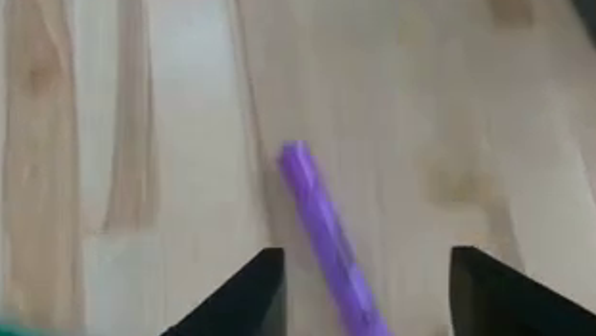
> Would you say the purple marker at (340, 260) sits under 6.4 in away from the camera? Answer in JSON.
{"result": false}
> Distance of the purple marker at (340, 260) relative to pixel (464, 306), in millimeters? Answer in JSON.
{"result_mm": 209}
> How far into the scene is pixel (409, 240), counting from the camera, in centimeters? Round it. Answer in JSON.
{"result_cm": 31}
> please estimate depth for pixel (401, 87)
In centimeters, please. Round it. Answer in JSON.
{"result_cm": 34}
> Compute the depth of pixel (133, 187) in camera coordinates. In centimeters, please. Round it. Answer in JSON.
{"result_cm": 34}
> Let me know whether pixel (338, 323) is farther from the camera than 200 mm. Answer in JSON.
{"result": true}
